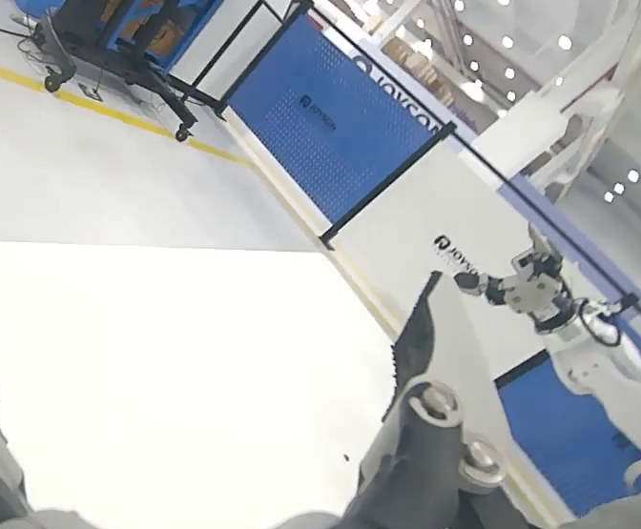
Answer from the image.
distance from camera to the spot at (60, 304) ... 0.30m
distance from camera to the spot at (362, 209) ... 3.58m
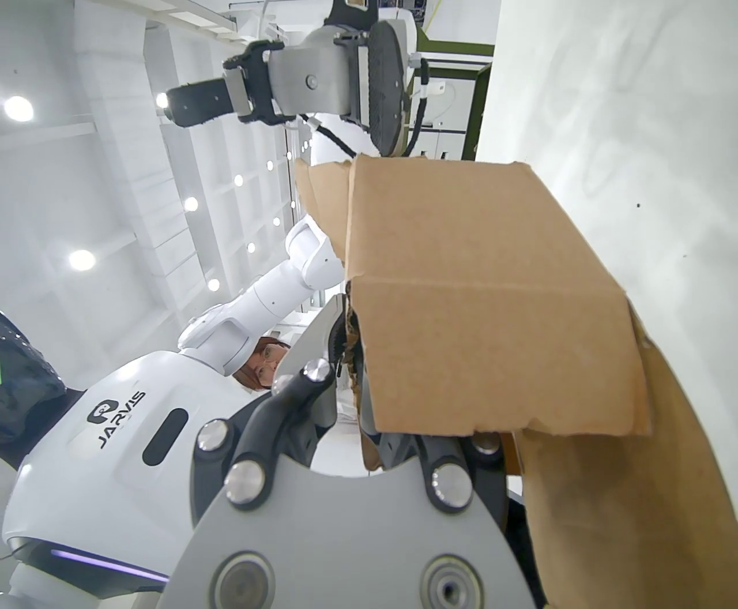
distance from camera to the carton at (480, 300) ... 0.07m
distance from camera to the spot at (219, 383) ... 0.40m
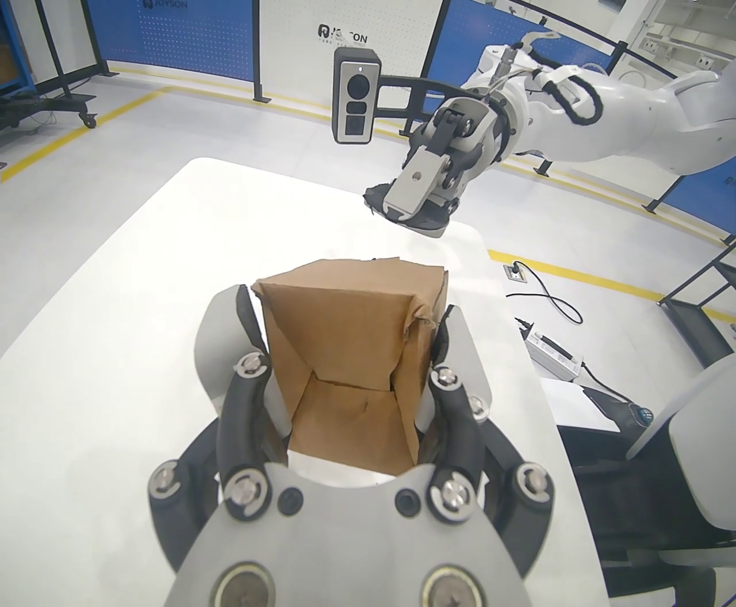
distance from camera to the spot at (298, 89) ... 2.47m
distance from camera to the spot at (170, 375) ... 0.26m
